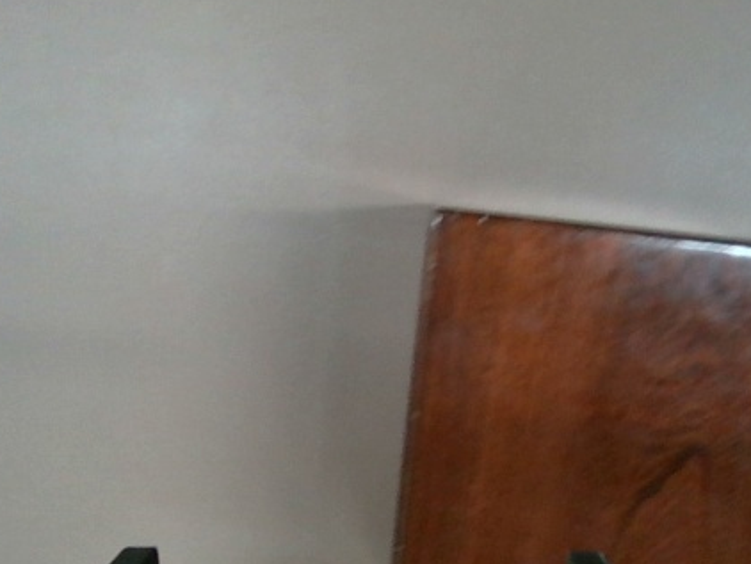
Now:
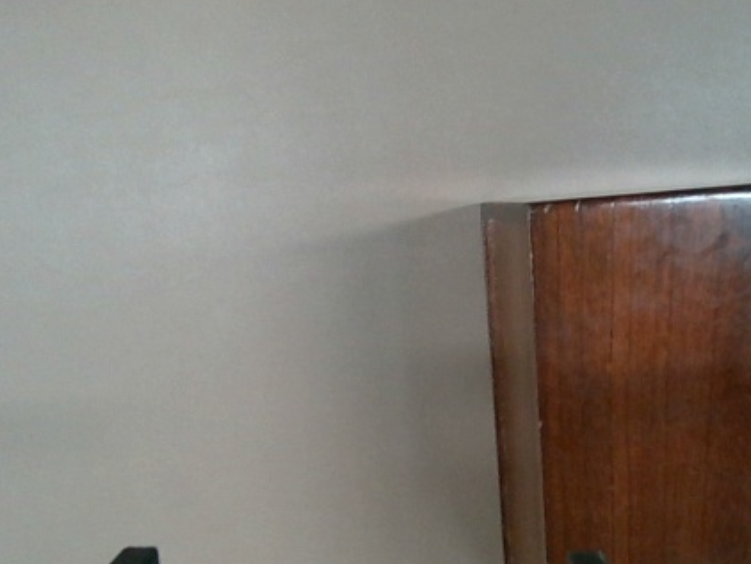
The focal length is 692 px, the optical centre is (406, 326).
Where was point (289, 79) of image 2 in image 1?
[269, 51]
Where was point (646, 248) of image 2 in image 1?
[541, 271]
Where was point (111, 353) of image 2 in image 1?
[55, 279]
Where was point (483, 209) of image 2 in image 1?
[429, 210]
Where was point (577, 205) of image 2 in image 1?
[482, 219]
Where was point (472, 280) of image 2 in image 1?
[410, 275]
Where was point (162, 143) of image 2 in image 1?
[138, 89]
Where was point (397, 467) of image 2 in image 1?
[308, 439]
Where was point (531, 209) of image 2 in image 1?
[440, 214]
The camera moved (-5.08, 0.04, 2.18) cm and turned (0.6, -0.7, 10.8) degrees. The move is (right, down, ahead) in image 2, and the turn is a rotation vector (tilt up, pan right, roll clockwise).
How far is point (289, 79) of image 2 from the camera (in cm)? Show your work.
In image 1: (269, 51)
Lens distortion: small
Without the rotation = (269, 51) rotated by (-0.6, 0.7, -10.8) degrees = (230, 90)
Shift in x = 230 − 289 = -59 px
Pixels from centre = 230 − 406 = -176 px
Depth = (focal length × move right − pixels from centre × move ahead) ÷ shift = (692 × (-5.08) − (-176) × 2.18) ÷ (-59) = (-3515.36 − (-383.68)) ÷ (-59) = -3131.68 ÷ (-59) = 53.1 cm
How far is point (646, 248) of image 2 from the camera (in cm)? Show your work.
In image 1: (541, 271)
Lens distortion: small
Without the rotation = (541, 271) rotated by (-0.6, 0.7, -10.8) degrees = (538, 253)
Shift in x = 538 − 646 = -108 px
Pixels from centre = 538 − 406 = 132 px
Depth = (focal length × move right − pixels from centre × move ahead) ÷ shift = (692 × (-5.08) − 132 × 2.18) ÷ (-108) = (-3515.36 − 287.76) ÷ (-108) = -3803.12 ÷ (-108) = 35.2 cm
